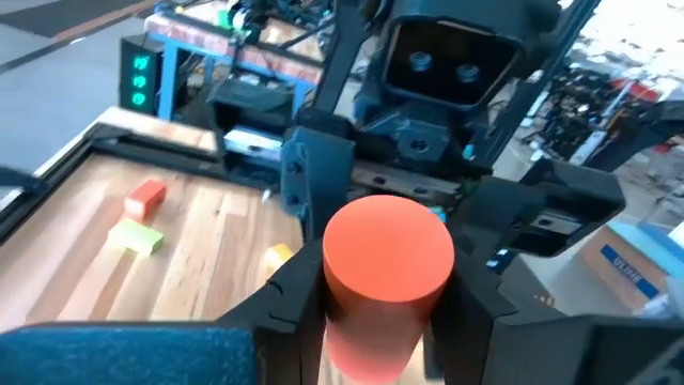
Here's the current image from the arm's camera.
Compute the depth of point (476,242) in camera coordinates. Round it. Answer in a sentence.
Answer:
The range from the camera to point (476,242) is 6 in.
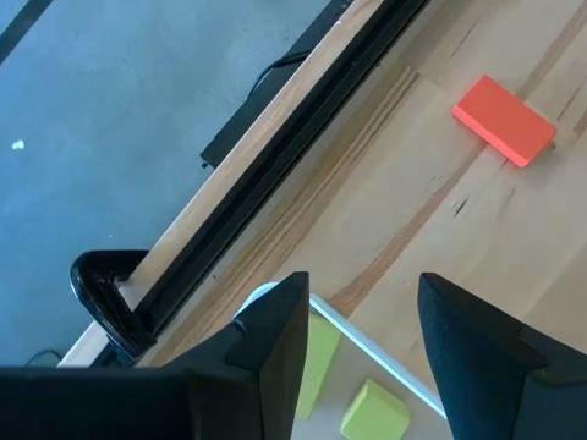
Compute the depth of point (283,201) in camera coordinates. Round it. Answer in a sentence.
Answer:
The range from the camera to point (283,201) is 11 in.
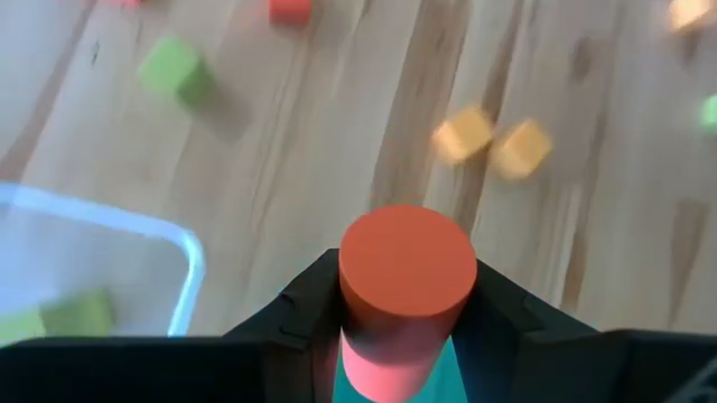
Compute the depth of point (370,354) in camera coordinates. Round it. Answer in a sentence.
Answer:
The range from the camera to point (370,354) is 3 in.
